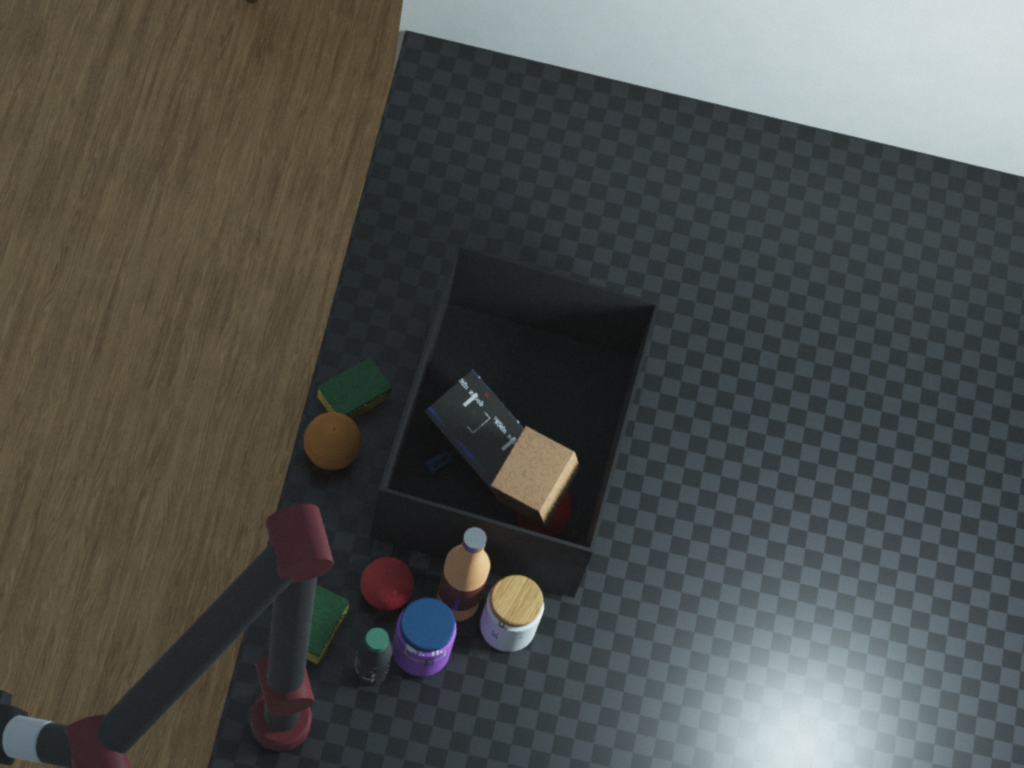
closest between the bottle at column 373, row 657 and point column 68, row 87 = bottle at column 373, row 657
the sponge at column 355, row 390 depth (from camera) (meters) = 3.31
nearer to lens (point column 316, row 321 / the box at column 535, row 476) = box at column 535, row 476
point column 891, row 222 distance from lens (meters) = 3.58
